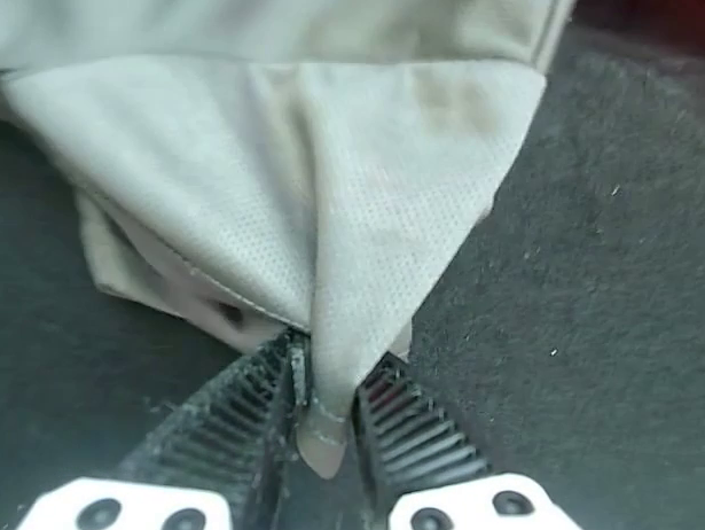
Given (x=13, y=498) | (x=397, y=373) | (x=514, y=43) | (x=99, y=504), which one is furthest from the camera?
(x=13, y=498)

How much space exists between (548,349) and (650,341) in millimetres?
40

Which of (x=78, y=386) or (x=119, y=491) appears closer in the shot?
(x=119, y=491)

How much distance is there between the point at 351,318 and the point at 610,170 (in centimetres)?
11.7

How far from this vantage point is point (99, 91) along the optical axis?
14.9cm

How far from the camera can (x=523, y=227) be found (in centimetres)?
18.8

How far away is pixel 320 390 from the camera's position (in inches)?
4.92

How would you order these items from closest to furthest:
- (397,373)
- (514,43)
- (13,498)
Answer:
(397,373)
(514,43)
(13,498)

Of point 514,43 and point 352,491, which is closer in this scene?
point 514,43

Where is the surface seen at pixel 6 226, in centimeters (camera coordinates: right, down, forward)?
(-11.8, -1.3, 17.6)

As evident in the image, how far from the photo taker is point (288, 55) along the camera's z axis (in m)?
0.16

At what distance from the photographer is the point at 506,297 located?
7.63 inches

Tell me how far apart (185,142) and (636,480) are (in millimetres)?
216

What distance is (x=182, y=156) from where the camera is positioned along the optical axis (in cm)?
14.3

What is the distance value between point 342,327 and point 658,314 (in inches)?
5.49

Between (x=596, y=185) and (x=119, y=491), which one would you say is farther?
(x=596, y=185)

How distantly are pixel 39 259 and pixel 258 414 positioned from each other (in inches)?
4.76

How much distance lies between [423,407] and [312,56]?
112 millimetres

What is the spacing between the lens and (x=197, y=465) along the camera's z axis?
0.298 ft

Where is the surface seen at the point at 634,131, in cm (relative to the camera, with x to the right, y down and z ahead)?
(9.7, -4.6, 18.2)

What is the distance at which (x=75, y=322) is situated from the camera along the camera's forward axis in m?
0.18

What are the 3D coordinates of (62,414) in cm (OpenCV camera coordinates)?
(-10.8, 5.6, 19.3)

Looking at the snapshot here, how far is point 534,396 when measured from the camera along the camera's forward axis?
0.669 feet
